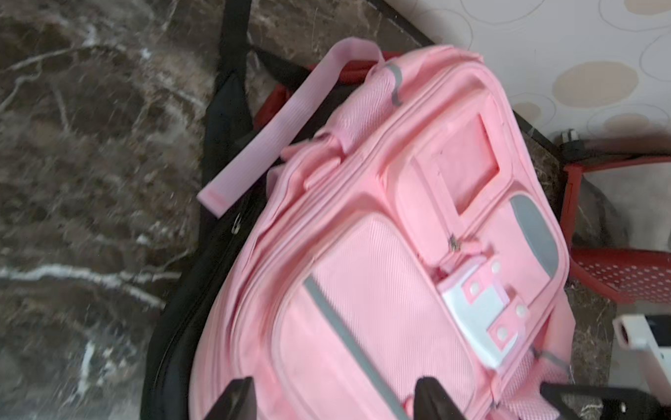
**Question:** Which object lies further away from the lens, the surface at (x=45, y=41) or the surface at (x=299, y=7)?
**Answer:** The surface at (x=299, y=7)

**Question:** The surface at (x=74, y=386) and the surface at (x=569, y=347): which of them is farther from the lens?
**Answer:** The surface at (x=569, y=347)

**Question:** How far is it from the surface at (x=45, y=41) over to the surface at (x=9, y=277)? In cm, please.
**Answer:** 18.4 cm

**Question:** Less than 10 cm between the lens and the surface at (x=9, y=277)? (Y/N)
**Answer:** N

**Question:** Checking: how far is the surface at (x=425, y=353) from my camera right now? In cm, please.
**Answer:** 30.4 cm

